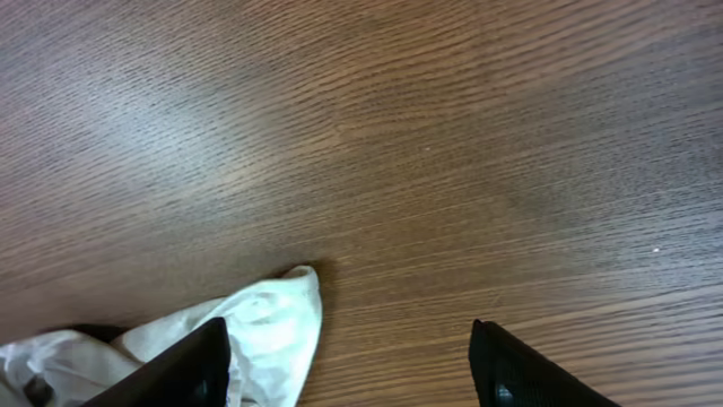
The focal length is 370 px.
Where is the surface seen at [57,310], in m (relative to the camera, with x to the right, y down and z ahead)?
(-0.212, 0.076, 0.255)

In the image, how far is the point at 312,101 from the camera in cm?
18.2

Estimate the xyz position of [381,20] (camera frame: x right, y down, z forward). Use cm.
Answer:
(1.1, -8.3, 16.6)

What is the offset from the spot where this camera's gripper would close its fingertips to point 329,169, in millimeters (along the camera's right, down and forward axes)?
(-15, -52, 97)

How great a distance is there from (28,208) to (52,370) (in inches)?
4.58

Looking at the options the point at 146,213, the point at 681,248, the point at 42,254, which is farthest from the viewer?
the point at 42,254

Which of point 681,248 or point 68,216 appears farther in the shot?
point 68,216

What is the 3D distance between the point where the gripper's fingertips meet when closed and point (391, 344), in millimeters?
135

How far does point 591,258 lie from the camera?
0.603 feet

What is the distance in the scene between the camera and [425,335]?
0.21 metres

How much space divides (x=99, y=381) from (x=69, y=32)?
22.2 centimetres

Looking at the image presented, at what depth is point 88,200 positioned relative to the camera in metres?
0.22

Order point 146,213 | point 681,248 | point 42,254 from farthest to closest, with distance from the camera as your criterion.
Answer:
point 42,254, point 146,213, point 681,248

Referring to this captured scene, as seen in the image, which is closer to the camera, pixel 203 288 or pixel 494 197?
pixel 494 197

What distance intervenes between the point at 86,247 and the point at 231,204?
110 millimetres

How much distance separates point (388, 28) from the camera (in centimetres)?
16.7

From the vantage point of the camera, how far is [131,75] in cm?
19.3

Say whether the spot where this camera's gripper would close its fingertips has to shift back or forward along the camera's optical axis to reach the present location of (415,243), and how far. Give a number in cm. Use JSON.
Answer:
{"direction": "forward", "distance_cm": 10.2}

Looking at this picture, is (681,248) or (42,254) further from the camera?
(42,254)

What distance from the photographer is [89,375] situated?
0.819ft

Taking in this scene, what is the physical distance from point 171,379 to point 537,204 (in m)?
0.17

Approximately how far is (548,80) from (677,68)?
0.05 metres

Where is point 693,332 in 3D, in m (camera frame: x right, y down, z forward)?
(0.172, 0.067, 0.187)

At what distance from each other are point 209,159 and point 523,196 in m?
0.17

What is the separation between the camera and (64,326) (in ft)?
0.85

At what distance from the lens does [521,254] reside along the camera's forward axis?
18.9 cm

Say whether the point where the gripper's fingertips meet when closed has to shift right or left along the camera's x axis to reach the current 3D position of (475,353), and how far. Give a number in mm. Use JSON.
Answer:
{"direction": "right", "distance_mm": 30}
